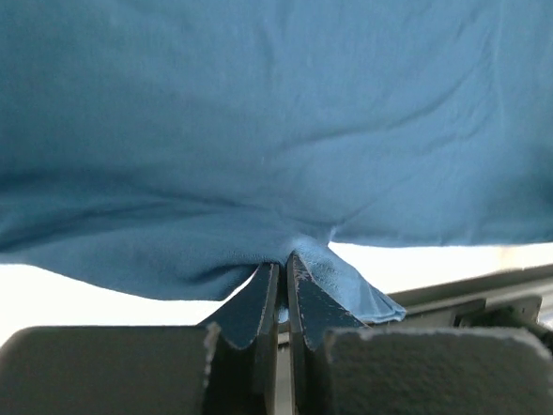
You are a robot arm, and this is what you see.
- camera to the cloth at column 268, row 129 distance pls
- 11.0 in
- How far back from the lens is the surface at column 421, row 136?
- 14.0 in
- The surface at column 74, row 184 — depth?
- 9.2 in
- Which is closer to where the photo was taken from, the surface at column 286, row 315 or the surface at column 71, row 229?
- the surface at column 286, row 315
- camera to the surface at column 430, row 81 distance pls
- 13.7 in
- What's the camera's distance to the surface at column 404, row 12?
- 12.2 in
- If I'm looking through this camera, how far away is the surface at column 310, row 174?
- 12.0 in
